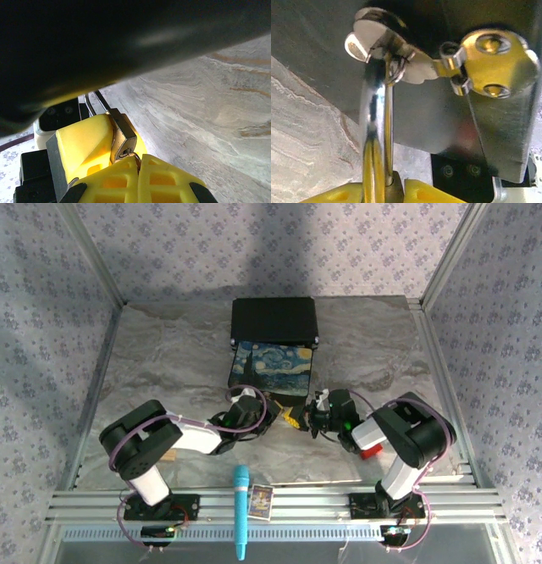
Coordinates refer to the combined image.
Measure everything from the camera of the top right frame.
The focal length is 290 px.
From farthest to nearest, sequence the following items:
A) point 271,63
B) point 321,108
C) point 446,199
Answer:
point 321,108, point 271,63, point 446,199

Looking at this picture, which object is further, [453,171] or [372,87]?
[453,171]

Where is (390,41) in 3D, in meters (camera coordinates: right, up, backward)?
(-0.004, 0.013, -0.062)

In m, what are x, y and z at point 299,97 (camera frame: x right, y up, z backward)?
(-0.044, 0.001, -0.115)

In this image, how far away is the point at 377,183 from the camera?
0.062m

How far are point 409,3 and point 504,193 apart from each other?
0.158 meters

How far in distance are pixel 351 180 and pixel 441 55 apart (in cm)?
12.3

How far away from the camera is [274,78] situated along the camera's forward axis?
3.98 inches

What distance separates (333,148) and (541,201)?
22.97 inches

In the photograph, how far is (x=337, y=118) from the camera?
142 millimetres

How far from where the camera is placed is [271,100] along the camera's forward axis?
0.335 ft

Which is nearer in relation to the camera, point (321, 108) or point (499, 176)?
point (321, 108)

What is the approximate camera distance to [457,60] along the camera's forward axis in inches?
2.49

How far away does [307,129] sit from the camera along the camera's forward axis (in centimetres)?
12.4

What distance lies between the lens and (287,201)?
12.0 cm

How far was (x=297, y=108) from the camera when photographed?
115mm

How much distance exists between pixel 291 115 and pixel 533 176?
0.149 meters
